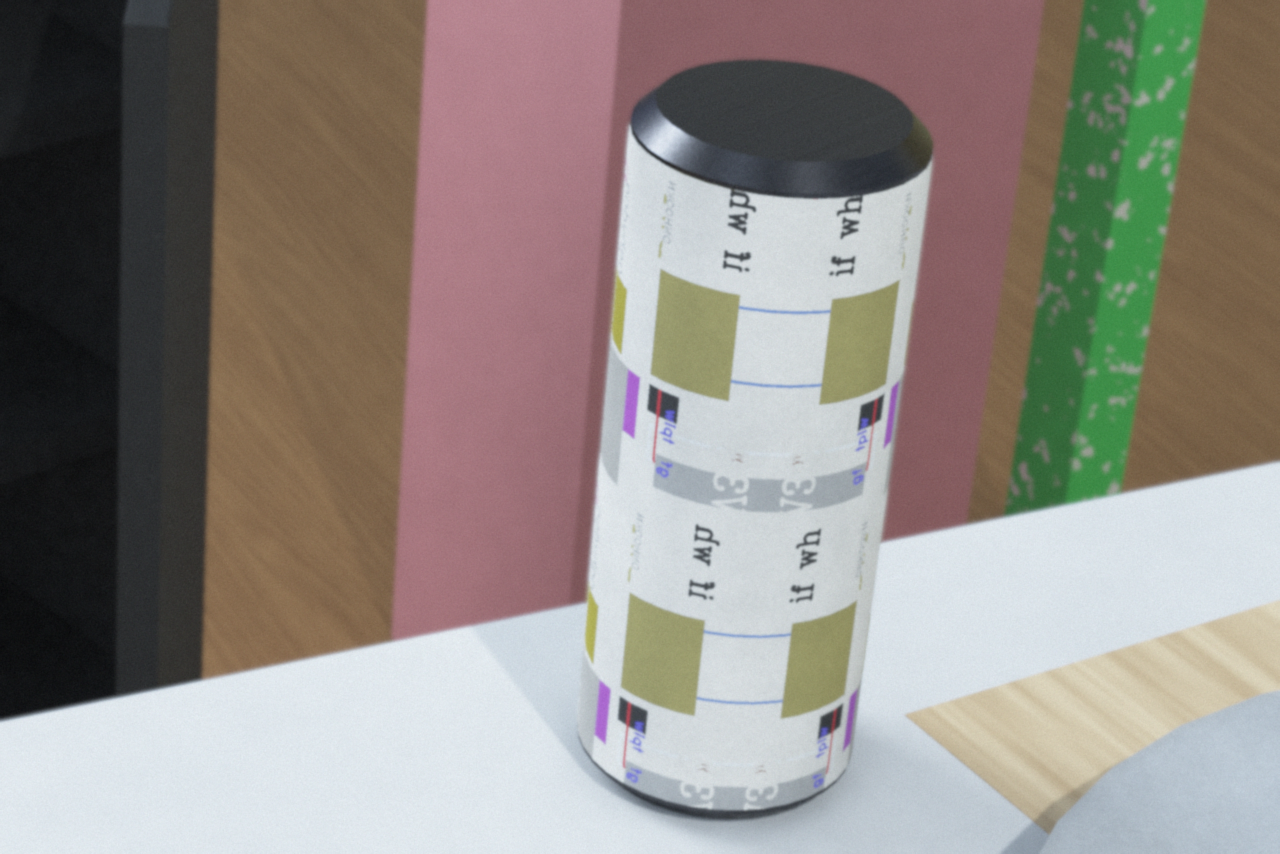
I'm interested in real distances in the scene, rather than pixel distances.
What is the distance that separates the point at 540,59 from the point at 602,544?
1231 millimetres

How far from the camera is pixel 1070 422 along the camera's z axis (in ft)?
6.742

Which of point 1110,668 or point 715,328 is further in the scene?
point 1110,668

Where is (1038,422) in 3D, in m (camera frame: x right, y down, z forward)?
(0.249, -0.003, 2.086)

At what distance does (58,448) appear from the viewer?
55.52 inches

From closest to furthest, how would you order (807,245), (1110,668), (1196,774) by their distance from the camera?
1. (807,245)
2. (1196,774)
3. (1110,668)

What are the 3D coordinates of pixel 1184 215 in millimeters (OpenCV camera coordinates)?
(465, -181, 2853)

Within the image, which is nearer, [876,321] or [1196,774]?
[876,321]

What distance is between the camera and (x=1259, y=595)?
0.713 meters

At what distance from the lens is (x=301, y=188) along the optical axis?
275.1 centimetres

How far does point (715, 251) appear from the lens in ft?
1.855

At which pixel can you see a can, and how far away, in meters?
[748,431], 0.579 meters

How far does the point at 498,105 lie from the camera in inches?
73.90

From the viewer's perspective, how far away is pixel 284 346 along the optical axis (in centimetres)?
249.9

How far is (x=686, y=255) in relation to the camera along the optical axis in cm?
56.9

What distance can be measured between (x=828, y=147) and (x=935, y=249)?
1.348 meters

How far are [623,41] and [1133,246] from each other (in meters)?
0.413

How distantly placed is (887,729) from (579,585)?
1.244 metres
